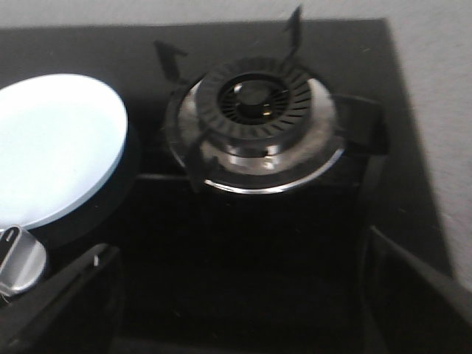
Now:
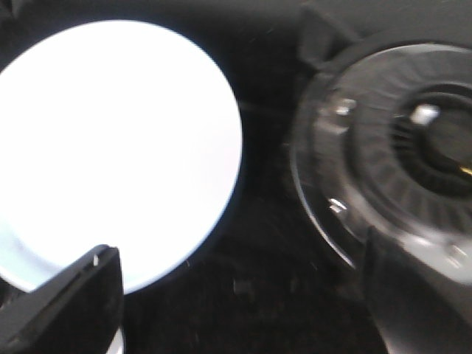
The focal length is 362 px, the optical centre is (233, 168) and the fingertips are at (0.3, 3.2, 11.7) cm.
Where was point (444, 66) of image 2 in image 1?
[234, 67]
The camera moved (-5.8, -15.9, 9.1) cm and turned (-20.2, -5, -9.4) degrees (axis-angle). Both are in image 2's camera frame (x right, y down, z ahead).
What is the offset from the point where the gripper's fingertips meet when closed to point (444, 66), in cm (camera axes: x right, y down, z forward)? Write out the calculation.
Match in image 1: (234, 67)
Lens distortion: small
With the camera's turn undone = (234, 67) rotated by (20.2, 5, 9.4) degrees = (301, -89)
Disparity in y = -89 − 66 = -155 px
Pixels from centre = -89 − 168 = -257 px
Depth = (focal length × move down − pixels from centre × move ahead) ÷ disparity = (362 × (-15.9) − (-257) × 9.1) ÷ (-155) = (-5755.8 − (-2338.7)) ÷ (-155) = -3417.1 ÷ (-155) = 22.0 cm
Right of the camera ≈ 12.6 cm
Down from the camera ≈ -6.2 cm
From the fingertips = (right, down, depth) − fingertips = (12.6, -6.2, 22.0) − (0.3, 3.2, 11.7) = (12.3, -9.4, 10.3) cm
Would closing now pinch that exact spot? no
